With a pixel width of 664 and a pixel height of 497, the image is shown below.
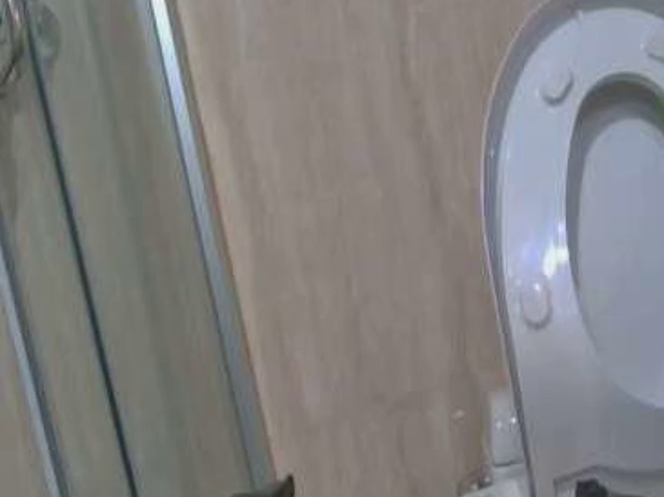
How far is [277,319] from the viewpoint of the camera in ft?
3.37

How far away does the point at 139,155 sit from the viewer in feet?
2.90

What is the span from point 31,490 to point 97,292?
1.997ft

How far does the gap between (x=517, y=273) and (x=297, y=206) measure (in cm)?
45.7

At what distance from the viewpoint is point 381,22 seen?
3.323 ft

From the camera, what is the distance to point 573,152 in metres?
0.70

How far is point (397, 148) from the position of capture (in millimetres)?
1004

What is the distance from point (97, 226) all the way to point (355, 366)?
0.46 m

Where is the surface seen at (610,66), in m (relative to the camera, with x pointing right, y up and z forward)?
(0.339, 0.168, 0.697)

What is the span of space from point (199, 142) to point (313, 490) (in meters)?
0.48

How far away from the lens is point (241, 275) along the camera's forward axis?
1043mm

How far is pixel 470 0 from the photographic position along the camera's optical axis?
99.0cm

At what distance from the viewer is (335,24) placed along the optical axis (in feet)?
3.36

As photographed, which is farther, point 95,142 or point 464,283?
point 464,283

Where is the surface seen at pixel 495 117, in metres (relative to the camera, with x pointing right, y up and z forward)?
(0.205, 0.123, 0.732)

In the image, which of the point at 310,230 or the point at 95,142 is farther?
the point at 310,230

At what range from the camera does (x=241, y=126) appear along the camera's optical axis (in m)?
1.05

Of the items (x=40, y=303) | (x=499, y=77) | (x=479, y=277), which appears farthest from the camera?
(x=479, y=277)

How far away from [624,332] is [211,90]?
727 millimetres

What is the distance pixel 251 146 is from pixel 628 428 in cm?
69.3

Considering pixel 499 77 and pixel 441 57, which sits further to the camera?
pixel 441 57

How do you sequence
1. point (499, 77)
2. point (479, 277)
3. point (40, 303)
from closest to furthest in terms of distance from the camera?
point (40, 303) → point (499, 77) → point (479, 277)

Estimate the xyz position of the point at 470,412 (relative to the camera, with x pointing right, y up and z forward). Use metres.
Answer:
(0.232, -0.207, 0.967)
